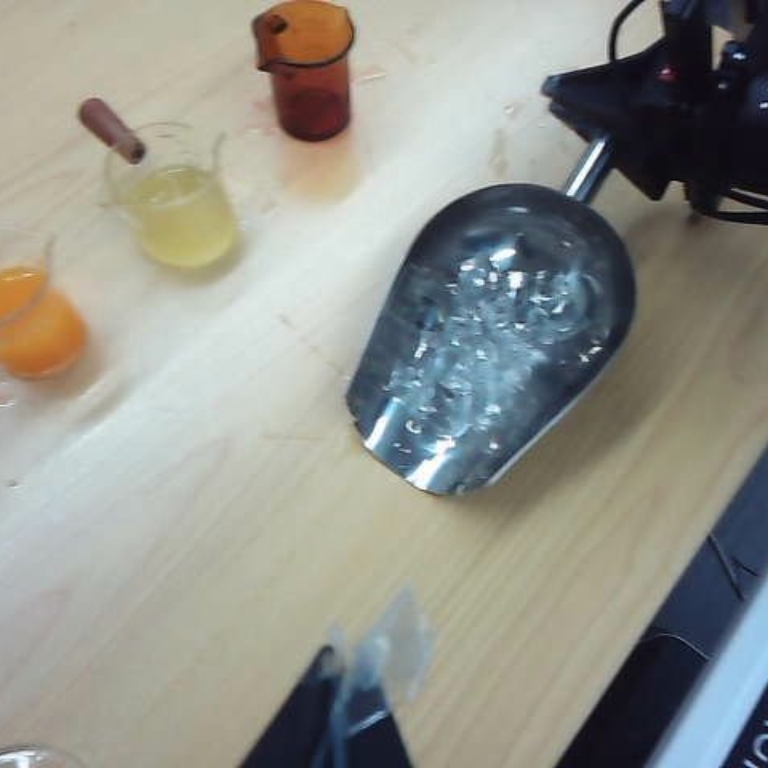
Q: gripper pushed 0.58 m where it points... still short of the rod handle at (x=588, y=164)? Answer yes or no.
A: No
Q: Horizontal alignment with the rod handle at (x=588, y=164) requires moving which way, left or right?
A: Right
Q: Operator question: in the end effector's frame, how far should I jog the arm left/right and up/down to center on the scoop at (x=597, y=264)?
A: Right: 0.101 m, down: 0.046 m
